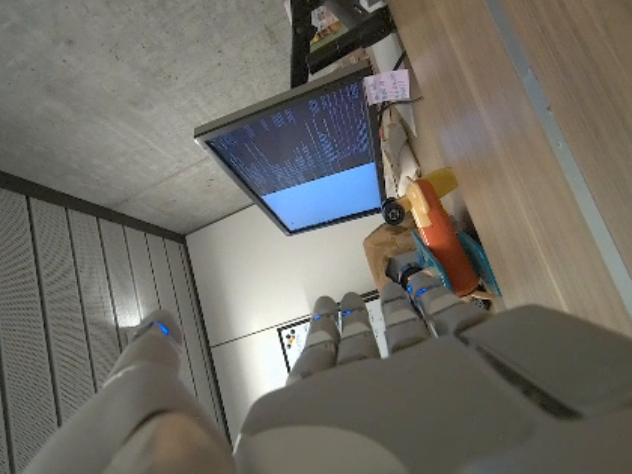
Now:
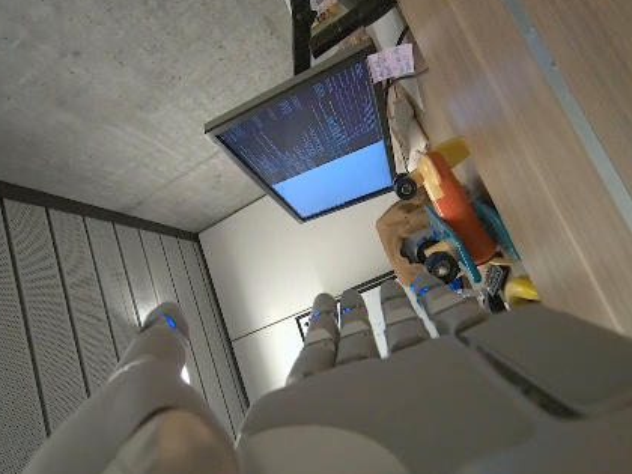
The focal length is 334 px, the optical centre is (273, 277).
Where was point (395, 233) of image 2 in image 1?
[381, 253]
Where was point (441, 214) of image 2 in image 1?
[427, 243]
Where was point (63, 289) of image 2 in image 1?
[38, 282]
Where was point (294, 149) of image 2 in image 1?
[285, 162]
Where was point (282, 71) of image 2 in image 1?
[280, 83]
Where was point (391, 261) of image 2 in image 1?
[376, 280]
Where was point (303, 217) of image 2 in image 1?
[290, 230]
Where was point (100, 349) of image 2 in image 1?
[71, 347]
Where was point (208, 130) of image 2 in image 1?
[198, 135]
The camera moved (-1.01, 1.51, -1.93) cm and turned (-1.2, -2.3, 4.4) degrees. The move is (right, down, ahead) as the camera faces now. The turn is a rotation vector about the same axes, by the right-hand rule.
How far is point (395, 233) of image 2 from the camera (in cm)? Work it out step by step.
Same point in image 1: (381, 253)
Lens distortion: small
Corrected for the turn = (381, 253) rotated by (1.2, 2.3, -4.4) degrees = (394, 237)
Parallax in y = 237 - 233 = 4 px, too small to triangulate
Depth ≈ 179.2 cm
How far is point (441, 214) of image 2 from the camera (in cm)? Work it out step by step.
Same point in image 1: (427, 243)
Lens distortion: small
Corrected for the turn = (427, 243) rotated by (1.2, 2.3, -4.4) degrees = (441, 223)
Parallax in y = 223 - 214 = 9 px, too small to triangulate
Depth ≈ 65.4 cm
